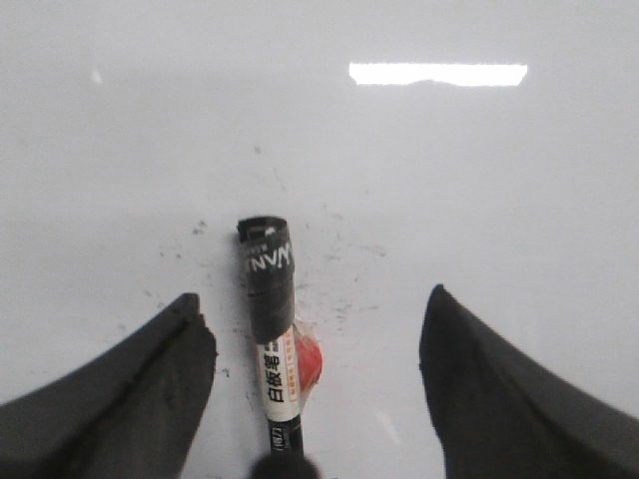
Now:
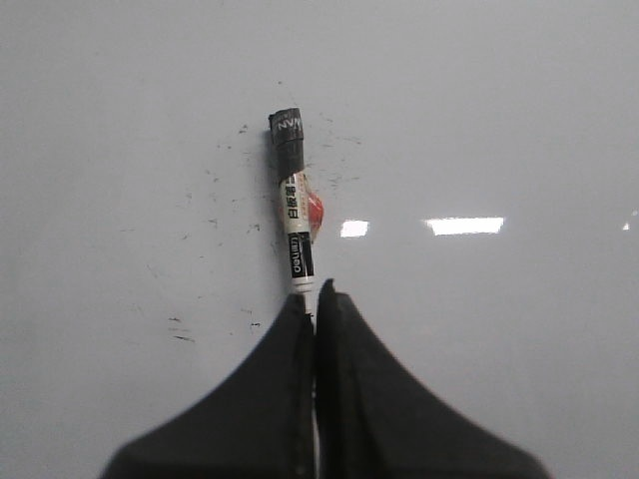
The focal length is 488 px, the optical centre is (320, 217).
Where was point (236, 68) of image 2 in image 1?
[184, 127]
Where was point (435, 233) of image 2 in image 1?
hidden
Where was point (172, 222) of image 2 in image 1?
hidden
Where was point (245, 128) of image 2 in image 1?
[202, 226]
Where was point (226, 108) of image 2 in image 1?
[170, 194]
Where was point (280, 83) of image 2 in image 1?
[258, 155]
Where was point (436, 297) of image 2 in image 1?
hidden
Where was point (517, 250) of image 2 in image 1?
hidden
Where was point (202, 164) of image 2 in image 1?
[137, 281]
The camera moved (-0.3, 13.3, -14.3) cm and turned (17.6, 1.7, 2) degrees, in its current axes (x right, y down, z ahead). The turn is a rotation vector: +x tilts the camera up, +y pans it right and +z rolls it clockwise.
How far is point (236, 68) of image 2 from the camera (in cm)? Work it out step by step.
Match in image 1: (184, 127)
Lens distortion: small
Corrected for the turn = (184, 127) rotated by (-17.6, -1.7, -2) degrees = (169, 283)
Disparity in y = 283 - 68 = 215 px
Pixels from centre = 283 - 217 = 66 px
Depth = (focal length * move down - pixels from centre * move ahead) / disparity = (488 * 13.3 - 66 * (-14.3)) / 215 = (6490.4 - (-943.8)) / 215 = 7434.2 / 215 = 34.6 cm
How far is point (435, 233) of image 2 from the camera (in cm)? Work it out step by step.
Match in image 1: hidden, so can't triangulate
Depth ~ 34.1 cm
